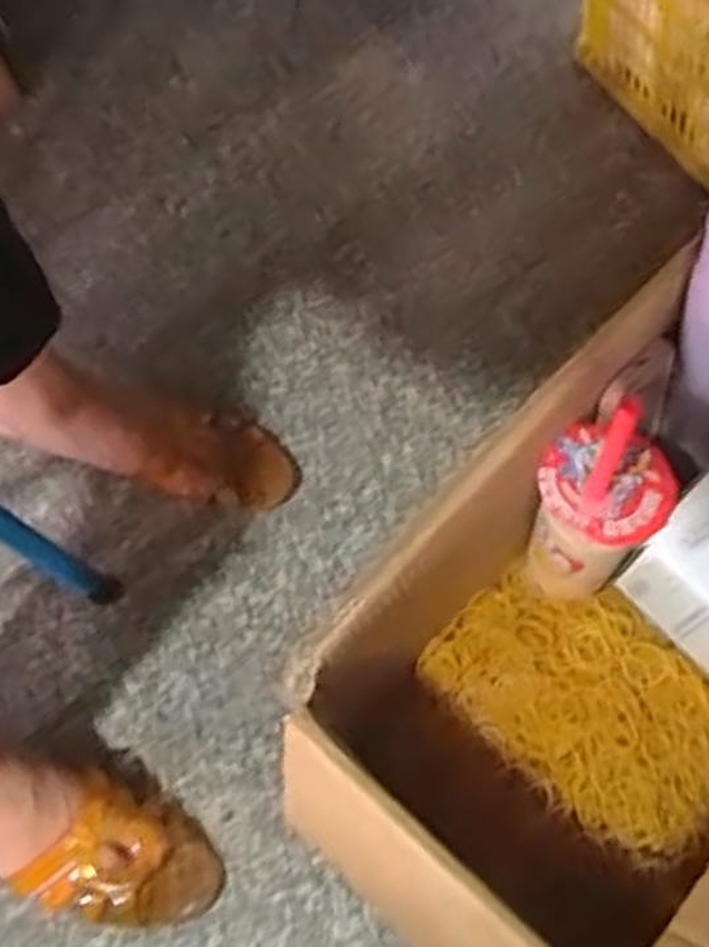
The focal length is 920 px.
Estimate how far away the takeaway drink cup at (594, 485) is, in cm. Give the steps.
Opposite edges: (657, 442), (527, 576)
Physical span: about 12.4 cm
Span in the image = sqrt((657 - 527)^2 + (576 - 442)^2) = 187 px
Depth = focal length * physical span / span in the image = 920 * 12.4 / 187 = 61.0 cm
